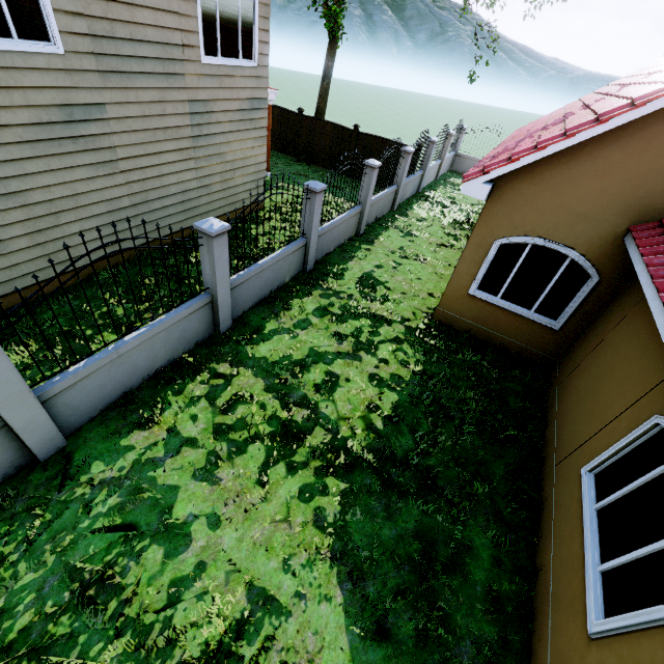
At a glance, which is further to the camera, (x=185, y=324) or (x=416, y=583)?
(x=185, y=324)

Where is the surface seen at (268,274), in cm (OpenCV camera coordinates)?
(-150, -135, 780)

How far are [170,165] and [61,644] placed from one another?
880cm

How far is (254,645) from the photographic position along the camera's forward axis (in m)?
3.59

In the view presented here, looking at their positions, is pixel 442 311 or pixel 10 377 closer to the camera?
pixel 10 377

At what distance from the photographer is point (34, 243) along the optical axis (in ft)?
21.1

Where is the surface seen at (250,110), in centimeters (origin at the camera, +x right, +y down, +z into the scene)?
(-235, -639, 957)

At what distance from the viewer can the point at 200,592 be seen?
385cm

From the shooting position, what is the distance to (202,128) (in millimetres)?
8484

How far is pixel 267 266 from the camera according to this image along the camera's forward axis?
24.8 ft

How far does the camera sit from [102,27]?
5879 millimetres

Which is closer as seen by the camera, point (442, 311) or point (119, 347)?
point (119, 347)

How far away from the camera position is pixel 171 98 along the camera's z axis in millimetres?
7465

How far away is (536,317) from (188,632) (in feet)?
25.9

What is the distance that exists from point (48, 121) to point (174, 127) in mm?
2650

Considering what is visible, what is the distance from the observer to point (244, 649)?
356 centimetres

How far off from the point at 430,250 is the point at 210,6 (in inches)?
342

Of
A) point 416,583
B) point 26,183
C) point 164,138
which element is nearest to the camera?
point 416,583

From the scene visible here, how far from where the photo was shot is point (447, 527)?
4801mm

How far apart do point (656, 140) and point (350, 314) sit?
19.7ft

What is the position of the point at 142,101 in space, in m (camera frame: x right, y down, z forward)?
(-3.97, -4.85, 6.97)

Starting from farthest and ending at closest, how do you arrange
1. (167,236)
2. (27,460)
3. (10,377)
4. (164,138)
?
(167,236) > (164,138) > (27,460) > (10,377)

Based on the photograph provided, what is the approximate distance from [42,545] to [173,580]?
5.40 ft
